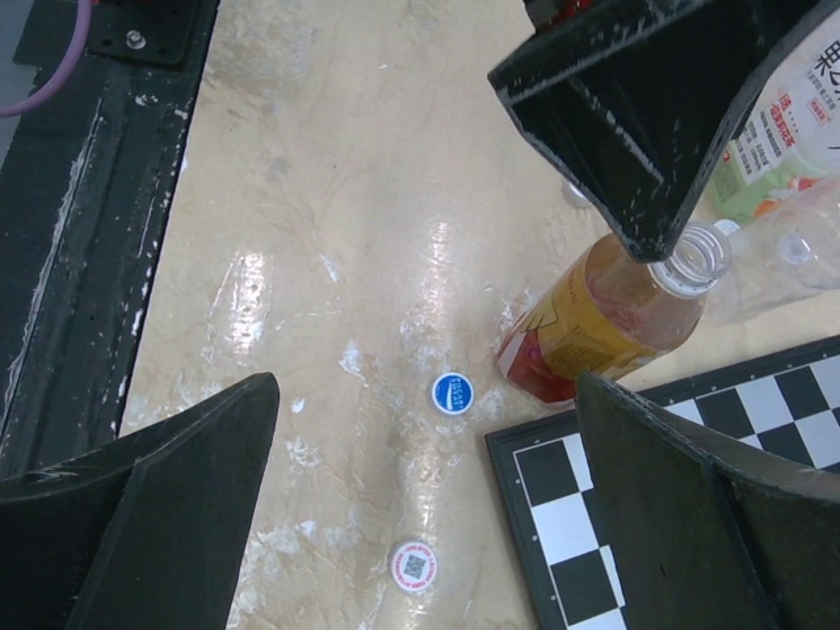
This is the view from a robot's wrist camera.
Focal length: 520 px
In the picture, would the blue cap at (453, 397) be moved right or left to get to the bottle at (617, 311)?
right

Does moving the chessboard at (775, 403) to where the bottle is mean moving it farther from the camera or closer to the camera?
closer

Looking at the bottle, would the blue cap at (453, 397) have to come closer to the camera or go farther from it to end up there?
closer

